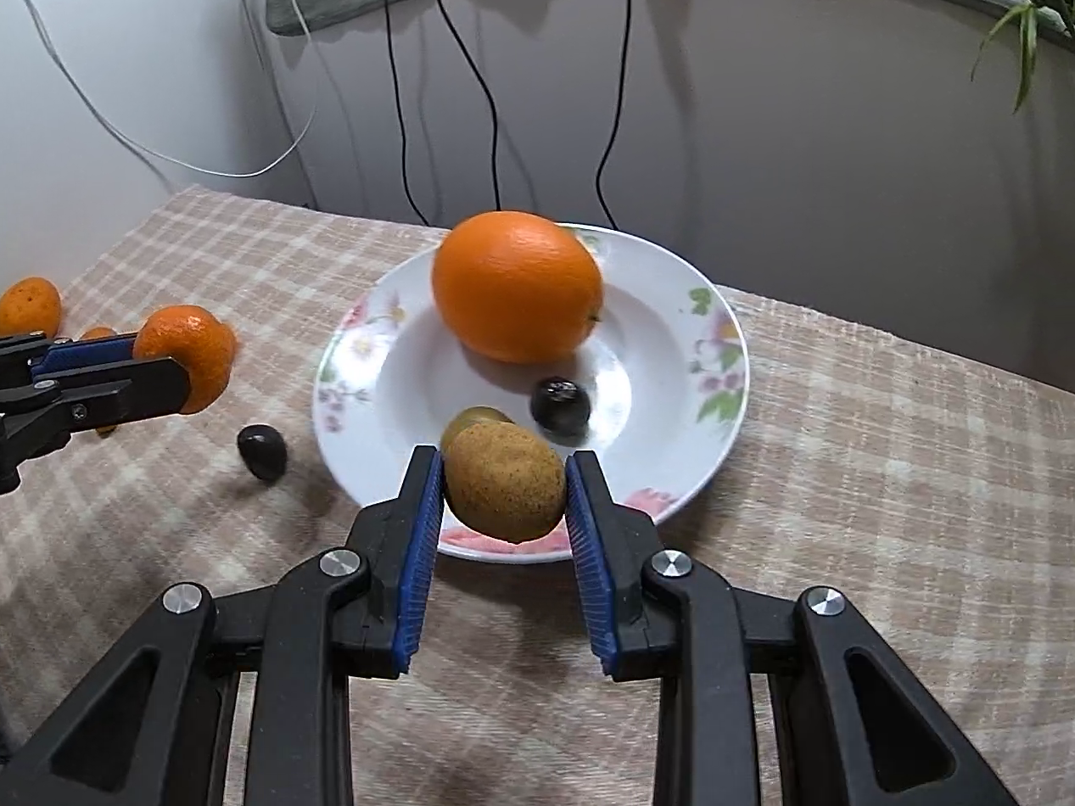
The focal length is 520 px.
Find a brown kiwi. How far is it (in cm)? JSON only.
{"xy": [506, 493], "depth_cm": 10.6}
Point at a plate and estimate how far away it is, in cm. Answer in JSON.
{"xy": [674, 306], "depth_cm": 22.7}
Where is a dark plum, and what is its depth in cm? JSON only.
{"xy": [561, 405], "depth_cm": 19.9}
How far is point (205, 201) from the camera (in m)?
0.445
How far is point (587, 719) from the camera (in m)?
0.132
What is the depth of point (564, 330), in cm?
20.5
